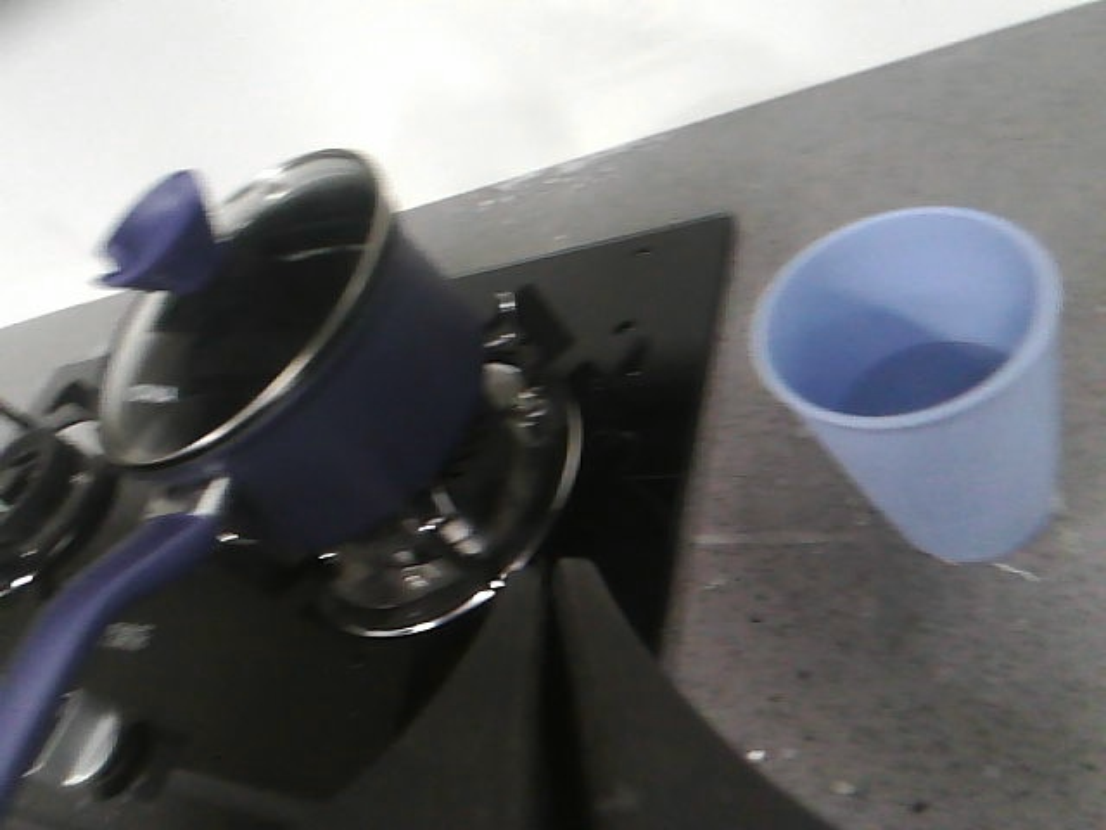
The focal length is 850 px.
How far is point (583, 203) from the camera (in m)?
0.56
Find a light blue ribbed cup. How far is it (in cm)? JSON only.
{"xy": [904, 336], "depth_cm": 30.2}
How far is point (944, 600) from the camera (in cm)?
30.2
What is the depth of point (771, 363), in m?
0.27
